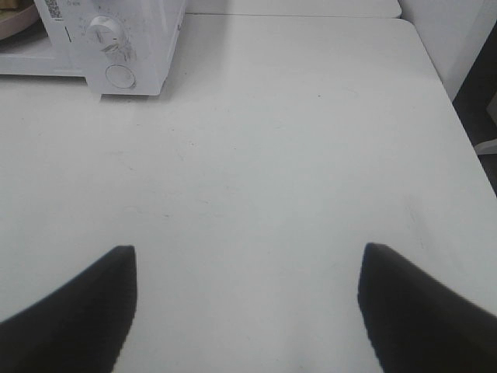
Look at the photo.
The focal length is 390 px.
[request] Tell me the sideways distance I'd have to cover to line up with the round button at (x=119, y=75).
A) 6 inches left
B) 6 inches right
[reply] A
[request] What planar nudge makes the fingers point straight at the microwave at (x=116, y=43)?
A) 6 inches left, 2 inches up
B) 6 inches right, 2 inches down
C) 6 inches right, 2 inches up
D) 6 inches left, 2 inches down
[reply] A
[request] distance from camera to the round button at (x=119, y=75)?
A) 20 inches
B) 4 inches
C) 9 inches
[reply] A
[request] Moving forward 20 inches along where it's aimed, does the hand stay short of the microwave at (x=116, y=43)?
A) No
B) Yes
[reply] A
